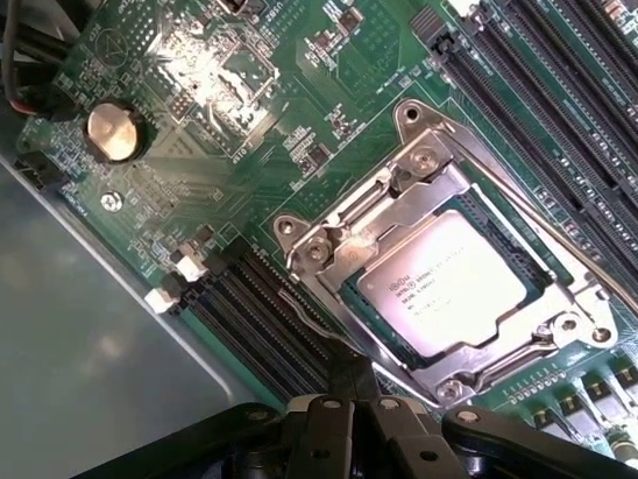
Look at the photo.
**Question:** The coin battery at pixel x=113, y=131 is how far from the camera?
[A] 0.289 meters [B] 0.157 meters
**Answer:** B

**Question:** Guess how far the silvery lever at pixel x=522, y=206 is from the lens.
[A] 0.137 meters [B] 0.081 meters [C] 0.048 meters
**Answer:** A

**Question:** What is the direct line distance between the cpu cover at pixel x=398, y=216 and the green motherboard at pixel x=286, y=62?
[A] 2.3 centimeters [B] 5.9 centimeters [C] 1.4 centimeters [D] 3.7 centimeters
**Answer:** B

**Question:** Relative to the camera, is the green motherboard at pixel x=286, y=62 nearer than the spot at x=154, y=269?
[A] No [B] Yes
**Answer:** B

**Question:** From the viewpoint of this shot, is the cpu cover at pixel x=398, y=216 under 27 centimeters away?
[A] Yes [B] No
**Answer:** A

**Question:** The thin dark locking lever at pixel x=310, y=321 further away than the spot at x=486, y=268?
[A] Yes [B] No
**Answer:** A

